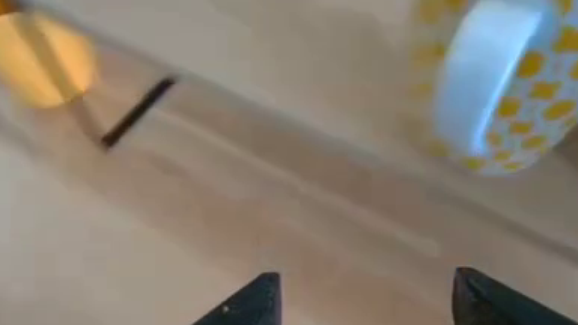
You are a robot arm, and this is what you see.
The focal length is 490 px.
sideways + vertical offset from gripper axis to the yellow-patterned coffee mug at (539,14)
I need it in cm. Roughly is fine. Right: 4 cm, then up: 6 cm
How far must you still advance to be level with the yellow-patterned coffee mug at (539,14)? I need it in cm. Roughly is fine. About 4 cm
